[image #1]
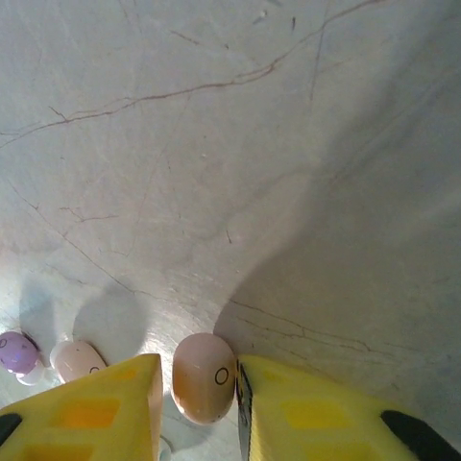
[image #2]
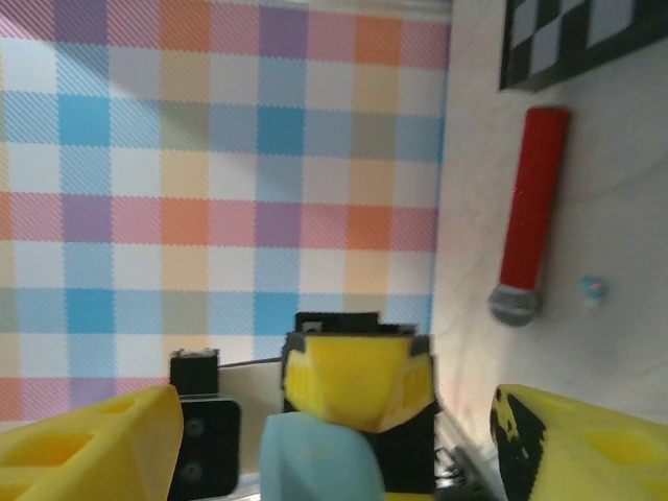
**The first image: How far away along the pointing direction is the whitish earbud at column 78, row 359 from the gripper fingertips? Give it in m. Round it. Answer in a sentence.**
Only counting the approach direction, the whitish earbud at column 78, row 359 is forward of the fingertip plane by 0.03 m.

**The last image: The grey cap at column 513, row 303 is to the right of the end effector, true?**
Yes

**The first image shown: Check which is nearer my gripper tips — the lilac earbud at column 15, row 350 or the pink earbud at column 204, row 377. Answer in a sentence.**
Given the lilac earbud at column 15, row 350 and the pink earbud at column 204, row 377, the closer one to the gripper is the pink earbud.

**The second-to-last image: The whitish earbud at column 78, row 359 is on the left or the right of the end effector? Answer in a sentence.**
Relative to my fingers, the whitish earbud at column 78, row 359 is on my left.

